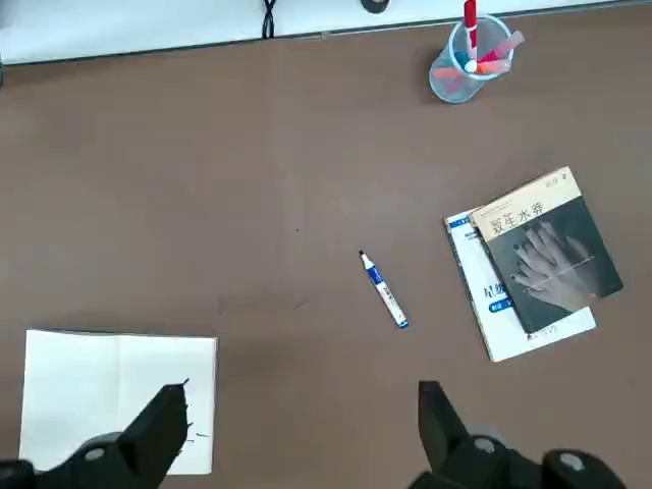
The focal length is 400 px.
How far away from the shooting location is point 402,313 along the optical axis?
62.2cm

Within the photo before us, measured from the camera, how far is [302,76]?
24.62 inches

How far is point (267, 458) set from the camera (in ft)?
2.019

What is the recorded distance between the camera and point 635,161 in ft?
2.078

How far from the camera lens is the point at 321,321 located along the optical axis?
62.0cm

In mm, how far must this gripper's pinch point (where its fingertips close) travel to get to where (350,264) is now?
469

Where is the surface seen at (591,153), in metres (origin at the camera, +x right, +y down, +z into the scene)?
(0.427, -0.150, 0.632)

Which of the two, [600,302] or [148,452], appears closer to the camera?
[148,452]

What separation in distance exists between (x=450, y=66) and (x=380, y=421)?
1.773 feet

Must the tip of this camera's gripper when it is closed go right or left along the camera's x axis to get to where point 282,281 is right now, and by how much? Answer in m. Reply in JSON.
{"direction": "left", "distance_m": 0.061}

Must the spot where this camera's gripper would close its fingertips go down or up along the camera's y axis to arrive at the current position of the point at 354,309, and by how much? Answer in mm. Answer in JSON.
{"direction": "down", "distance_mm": 44}

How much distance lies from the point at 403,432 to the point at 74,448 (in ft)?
1.665

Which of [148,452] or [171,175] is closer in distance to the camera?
[148,452]

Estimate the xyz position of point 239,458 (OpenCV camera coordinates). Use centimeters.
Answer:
(-13.7, 33.4, 61.5)

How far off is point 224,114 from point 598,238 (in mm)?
611

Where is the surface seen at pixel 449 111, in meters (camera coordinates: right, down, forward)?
(0.196, -0.216, 0.629)

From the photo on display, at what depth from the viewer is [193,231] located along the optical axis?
2.027ft

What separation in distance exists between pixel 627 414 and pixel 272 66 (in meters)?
0.792

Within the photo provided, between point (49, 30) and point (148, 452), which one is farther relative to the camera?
point (49, 30)

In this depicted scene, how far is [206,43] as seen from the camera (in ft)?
2.043

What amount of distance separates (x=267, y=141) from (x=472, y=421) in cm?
54.9

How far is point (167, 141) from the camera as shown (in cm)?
61.9

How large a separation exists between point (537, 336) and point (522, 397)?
0.101m

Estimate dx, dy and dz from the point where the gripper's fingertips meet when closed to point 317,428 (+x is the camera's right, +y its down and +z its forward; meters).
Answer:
(-0.007, 0.232, 0.462)

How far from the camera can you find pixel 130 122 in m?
0.619
